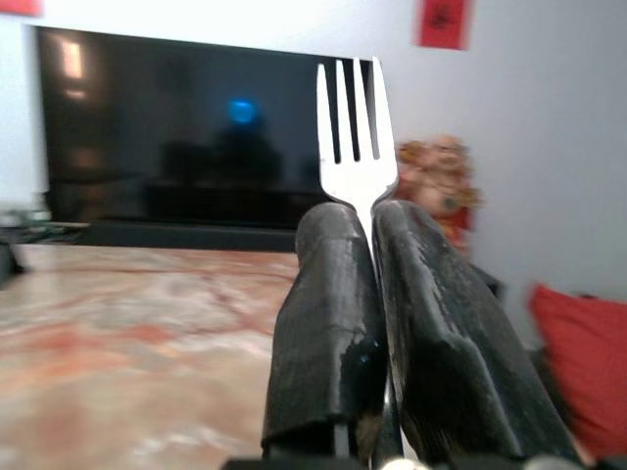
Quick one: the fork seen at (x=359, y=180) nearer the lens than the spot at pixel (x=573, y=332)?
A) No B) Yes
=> B)
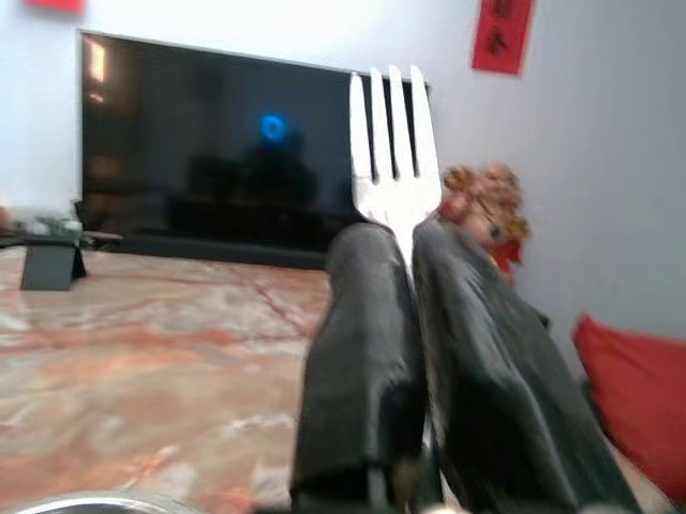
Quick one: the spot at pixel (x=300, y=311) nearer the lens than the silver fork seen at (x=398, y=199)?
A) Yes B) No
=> B)
